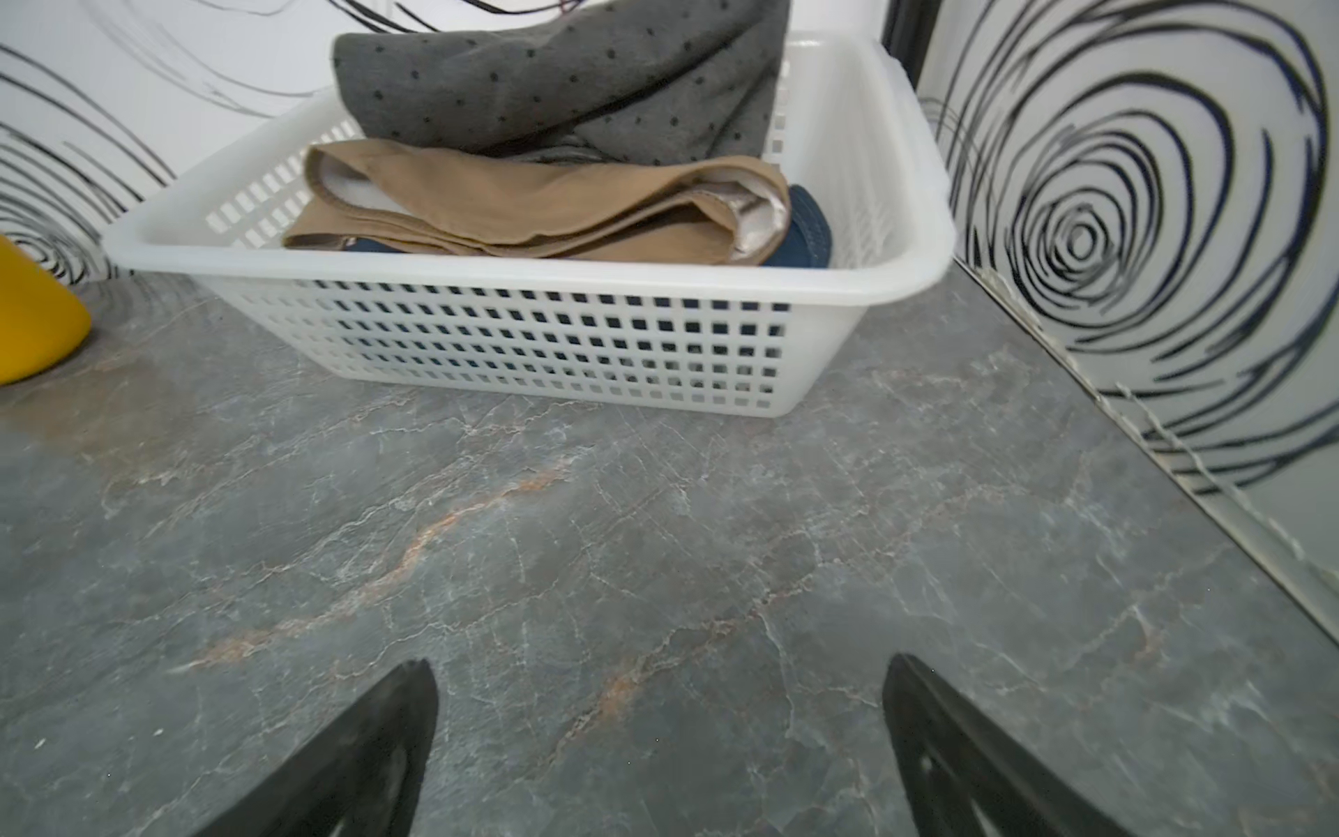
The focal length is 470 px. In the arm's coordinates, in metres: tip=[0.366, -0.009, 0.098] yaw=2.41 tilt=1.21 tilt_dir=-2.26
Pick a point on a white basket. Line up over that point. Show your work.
White basket: pixel (507, 347)
Where the gripper would land: (683, 764)
Gap right in the picture ≈ -0.078 m
Gap up in the picture ≈ 0.149 m
Picture right, in the arm's axes = (cos(yaw), sin(yaw)) = (cos(2.41), sin(2.41)) = (-0.744, 0.668)
Picture up, in the arm's axes = (-sin(yaw), cos(yaw)) = (-0.668, -0.744)
Move = gap right × picture right + gap up × picture up = -0.078 × (-0.744, 0.668) + 0.149 × (-0.668, -0.744) = (-0.041, -0.163) m
Target = tip + move = (0.366, -0.009) + (-0.041, -0.163) = (0.325, -0.172) m
Length of the move = √((-0.041)² + (-0.163)²) = 0.168 m
Lined up already (within 0.02 m)? 0.168 ≥ 0.02, so no
